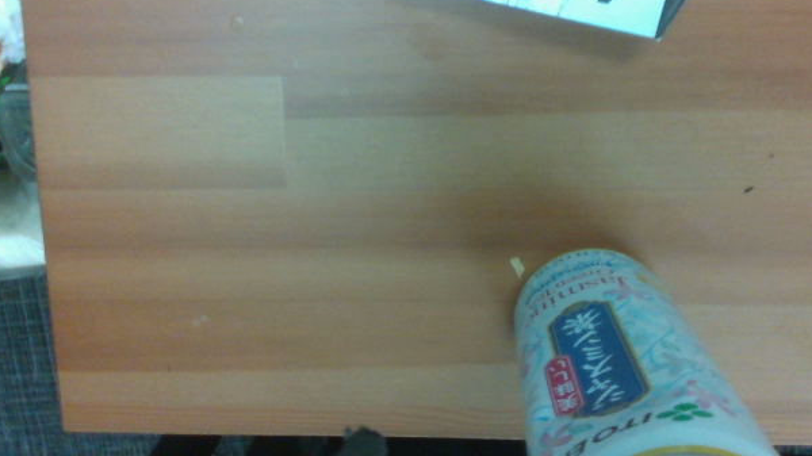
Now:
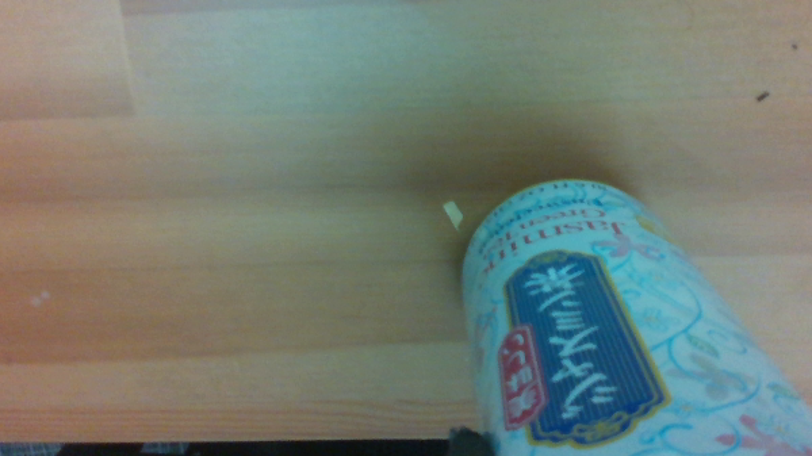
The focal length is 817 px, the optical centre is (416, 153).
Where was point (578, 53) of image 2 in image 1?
[612, 155]
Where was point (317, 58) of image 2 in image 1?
[422, 152]
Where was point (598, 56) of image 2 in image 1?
[627, 157]
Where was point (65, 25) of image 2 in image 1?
[243, 124]
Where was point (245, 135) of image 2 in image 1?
[366, 206]
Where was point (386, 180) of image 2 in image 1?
[468, 242]
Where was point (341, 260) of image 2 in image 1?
[431, 300]
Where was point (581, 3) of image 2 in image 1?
[615, 120]
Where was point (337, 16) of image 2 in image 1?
[439, 124]
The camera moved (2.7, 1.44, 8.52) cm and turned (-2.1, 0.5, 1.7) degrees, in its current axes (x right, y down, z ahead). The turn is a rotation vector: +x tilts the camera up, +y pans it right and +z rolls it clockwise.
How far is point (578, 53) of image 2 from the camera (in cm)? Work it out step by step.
Match in image 1: (612, 155)
Lens distortion: small
Corrected for the turn = (612, 155) rotated by (2.1, -0.5, -1.7) degrees = (604, 119)
Shift in y = 119 − 53 = 66 px
Pixels from centre = 119 − 153 = -34 px
Depth = (focal length × move down − pixels from centre × move ahead) / shift = (817 × 1.44 − (-34) × 8.52) / 66 = (1176.48 − (-289.68)) / 66 = 1466.16 / 66 = 22.2 cm
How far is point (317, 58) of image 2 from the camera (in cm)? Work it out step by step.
Match in image 1: (422, 152)
Lens distortion: small
Corrected for the turn = (422, 152) rotated by (2.1, -0.5, -1.7) degrees = (414, 122)
Shift in x = 414 − 317 = 97 px
Pixels from centre = 414 − 416 = -2 px
Depth = (focal length × move right − pixels from centre × move ahead) / shift = (817 × 2.7 − (-2) × 8.52) / 97 = (2205.9 − (-17.04)) / 97 = 2222.94 / 97 = 22.9 cm
